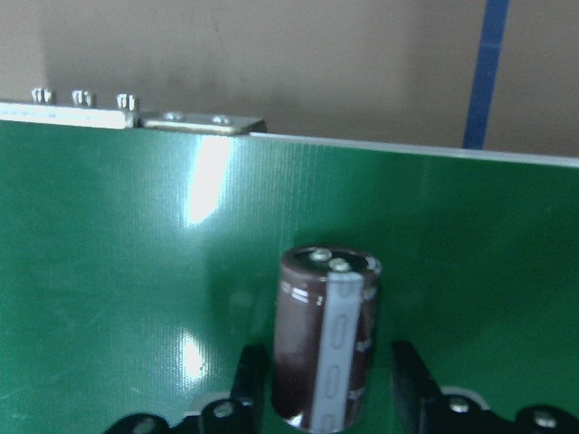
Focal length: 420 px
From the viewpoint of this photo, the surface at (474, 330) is 148 mm away.
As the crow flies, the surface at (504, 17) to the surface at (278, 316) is 165 mm.
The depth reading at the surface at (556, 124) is 195 mm.
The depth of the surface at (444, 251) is 142 mm.
